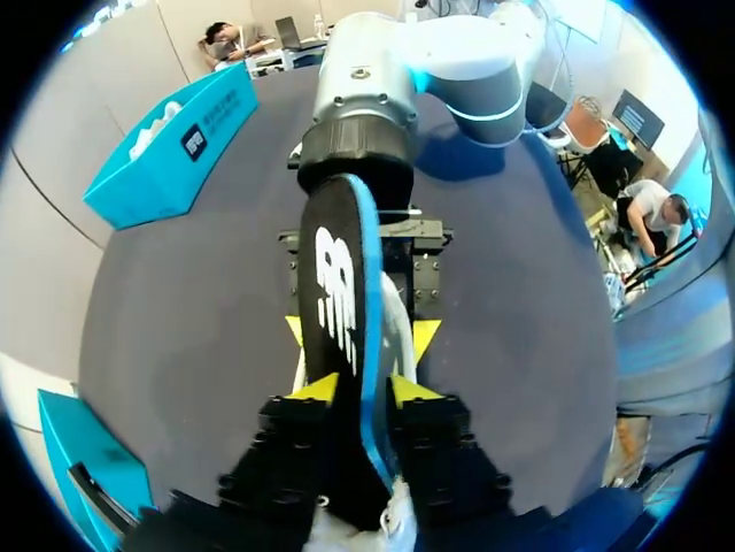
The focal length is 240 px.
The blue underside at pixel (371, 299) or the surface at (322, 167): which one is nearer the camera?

The blue underside at pixel (371, 299)

